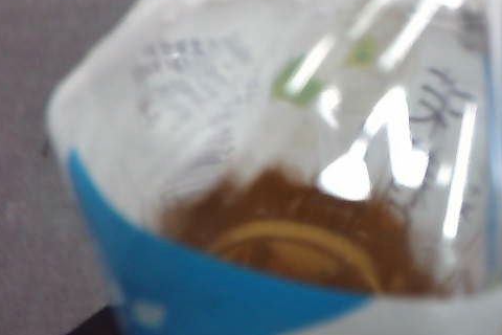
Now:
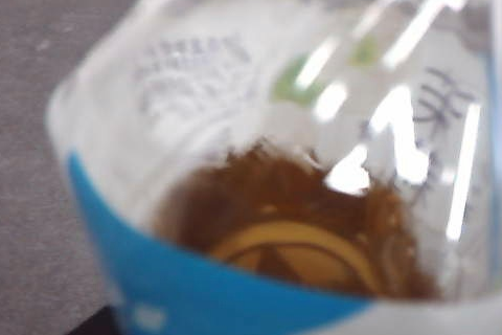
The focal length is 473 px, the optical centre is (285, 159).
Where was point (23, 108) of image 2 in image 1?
hidden
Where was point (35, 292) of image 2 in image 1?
hidden
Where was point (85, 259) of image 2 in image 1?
hidden
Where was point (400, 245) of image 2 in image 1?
moved
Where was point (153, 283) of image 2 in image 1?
on the gripper
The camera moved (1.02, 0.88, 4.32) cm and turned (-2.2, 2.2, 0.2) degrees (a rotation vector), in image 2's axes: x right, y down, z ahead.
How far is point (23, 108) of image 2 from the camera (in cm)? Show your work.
In image 1: hidden, so can't triangulate
Estimated depth ≈ 30.5 cm
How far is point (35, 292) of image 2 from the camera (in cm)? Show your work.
In image 1: hidden, so can't triangulate
Estimated depth ≈ 21.7 cm
